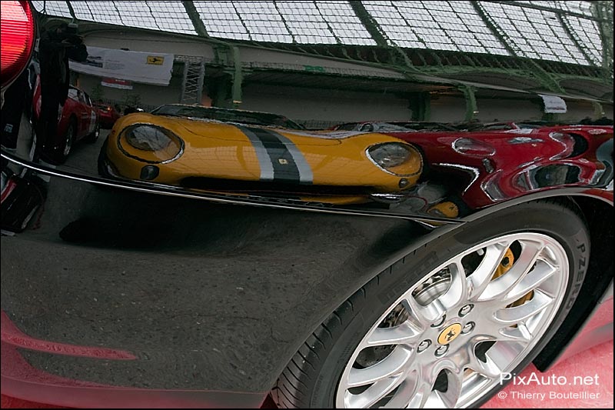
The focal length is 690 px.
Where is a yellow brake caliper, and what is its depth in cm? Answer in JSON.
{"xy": [505, 269], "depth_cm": 138.9}
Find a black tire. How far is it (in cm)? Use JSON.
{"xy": [406, 273], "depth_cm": 116.4}
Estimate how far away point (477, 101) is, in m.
1.083
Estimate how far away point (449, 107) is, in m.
1.069
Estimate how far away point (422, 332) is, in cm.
129.3
